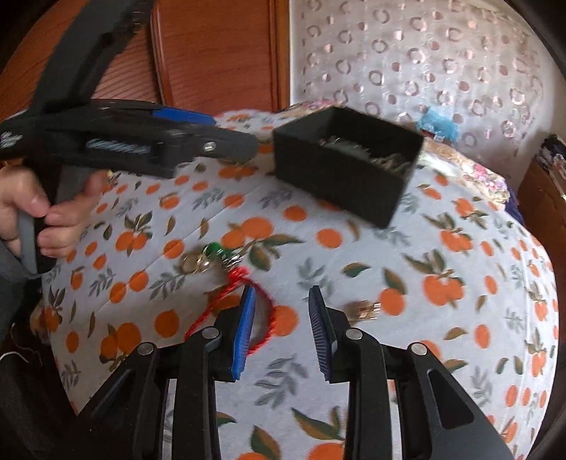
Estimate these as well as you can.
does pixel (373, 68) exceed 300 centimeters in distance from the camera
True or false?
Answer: false
